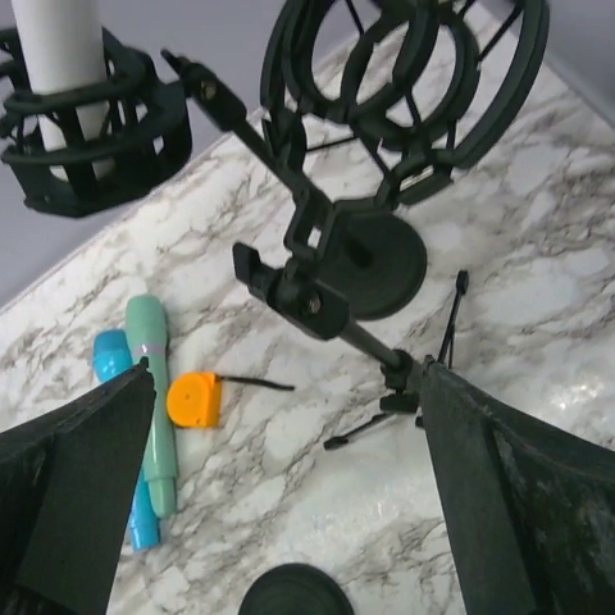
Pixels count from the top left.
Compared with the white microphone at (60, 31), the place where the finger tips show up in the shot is lower.
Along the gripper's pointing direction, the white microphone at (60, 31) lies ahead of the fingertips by 0.135 metres.
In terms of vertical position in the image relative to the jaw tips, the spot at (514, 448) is further down.
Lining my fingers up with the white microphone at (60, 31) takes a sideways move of 0.092 metres to the left.
